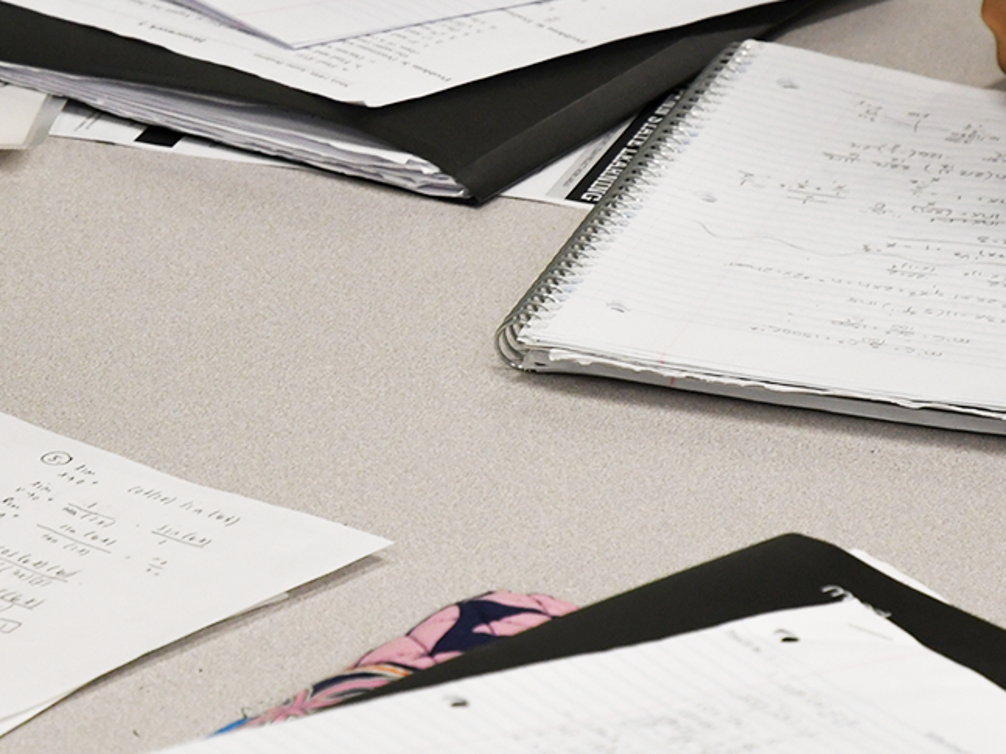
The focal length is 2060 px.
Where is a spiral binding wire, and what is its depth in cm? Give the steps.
Position in the image: (621, 201)
Edges: (499, 353), (748, 39)
Span in the image = sqrt((748 - 499)^2 + (353 - 39)^2) = 401 px
Actual span: about 19.5 cm
Depth = focal length * actual span / span in the image = 2060 * 19.5 / 401 = 100.2 cm
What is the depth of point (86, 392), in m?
0.919
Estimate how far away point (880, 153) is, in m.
1.046
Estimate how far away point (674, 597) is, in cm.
77.6
